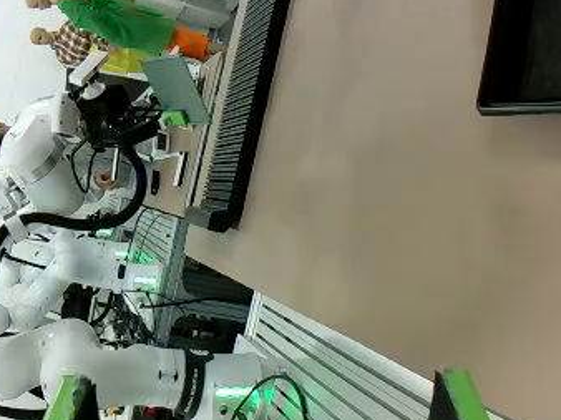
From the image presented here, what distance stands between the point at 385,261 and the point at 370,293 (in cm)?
3.4

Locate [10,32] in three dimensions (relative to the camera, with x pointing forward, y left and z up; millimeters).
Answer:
(4719, 2347, 1572)

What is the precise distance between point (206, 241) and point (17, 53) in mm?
4506

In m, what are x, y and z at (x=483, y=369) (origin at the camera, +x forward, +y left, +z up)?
(0.381, -0.139, -0.107)

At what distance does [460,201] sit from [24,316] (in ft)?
6.31

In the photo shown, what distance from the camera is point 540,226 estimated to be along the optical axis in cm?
36.3

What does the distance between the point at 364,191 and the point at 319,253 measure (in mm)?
99

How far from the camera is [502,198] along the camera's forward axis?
0.40 metres

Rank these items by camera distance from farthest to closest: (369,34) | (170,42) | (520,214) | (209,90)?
(170,42) > (209,90) > (369,34) > (520,214)

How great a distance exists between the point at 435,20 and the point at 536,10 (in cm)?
15.0

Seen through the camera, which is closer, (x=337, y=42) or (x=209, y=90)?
(x=337, y=42)

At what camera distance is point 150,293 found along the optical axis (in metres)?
2.13

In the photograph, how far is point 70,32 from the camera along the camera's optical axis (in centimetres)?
475.2

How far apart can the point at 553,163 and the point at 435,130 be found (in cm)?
14.9

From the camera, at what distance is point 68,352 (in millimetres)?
921

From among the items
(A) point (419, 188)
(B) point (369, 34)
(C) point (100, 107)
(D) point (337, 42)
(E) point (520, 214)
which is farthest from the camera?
(C) point (100, 107)

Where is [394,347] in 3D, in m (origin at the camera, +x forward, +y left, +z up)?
(0.487, -0.096, -0.115)

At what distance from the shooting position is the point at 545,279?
0.35 metres

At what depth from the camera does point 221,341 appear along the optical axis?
2396 mm

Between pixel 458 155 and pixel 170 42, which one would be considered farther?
pixel 170 42

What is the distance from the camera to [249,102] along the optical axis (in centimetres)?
94.7

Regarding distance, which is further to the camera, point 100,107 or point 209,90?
point 209,90

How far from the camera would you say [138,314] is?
2181 millimetres
